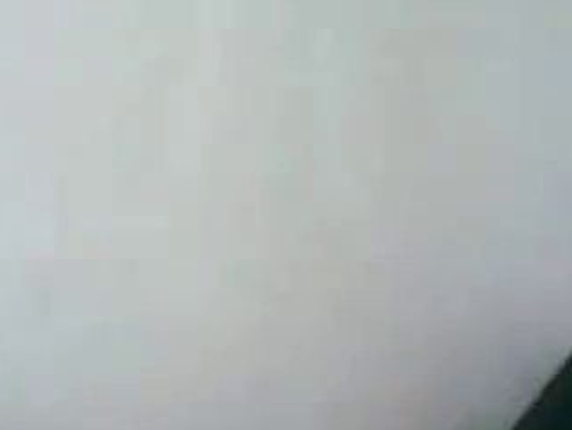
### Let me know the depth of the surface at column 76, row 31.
23.3 cm

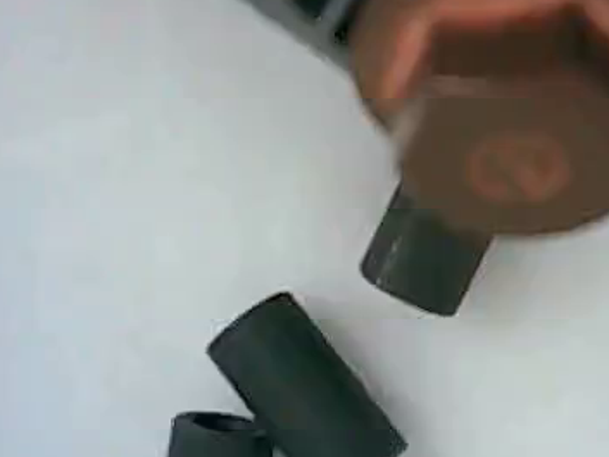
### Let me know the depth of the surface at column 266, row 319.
23.8 cm

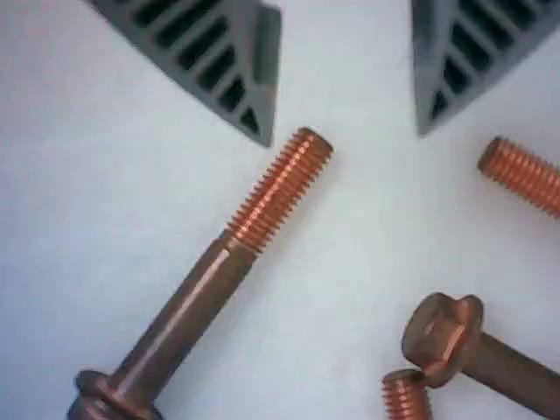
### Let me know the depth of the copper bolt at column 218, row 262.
16.5 cm

